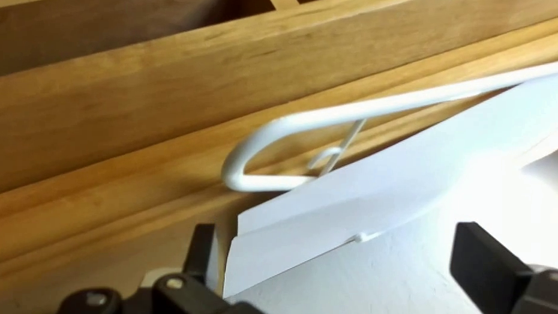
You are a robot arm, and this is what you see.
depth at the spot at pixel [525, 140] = 0.347 m
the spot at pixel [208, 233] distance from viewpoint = 0.143 m
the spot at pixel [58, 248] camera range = 0.161 m
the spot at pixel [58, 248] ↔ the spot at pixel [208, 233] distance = 0.064 m
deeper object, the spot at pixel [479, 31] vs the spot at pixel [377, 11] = the spot at pixel [479, 31]
